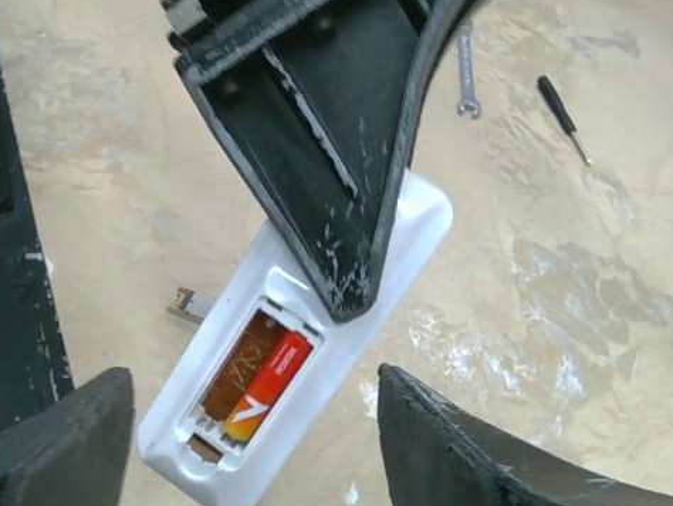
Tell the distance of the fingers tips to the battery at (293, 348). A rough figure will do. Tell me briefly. 4 cm from the fingertips.
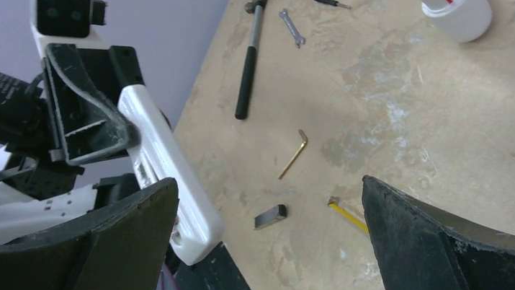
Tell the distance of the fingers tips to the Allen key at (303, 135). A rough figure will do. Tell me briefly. 22 cm from the fingertips.
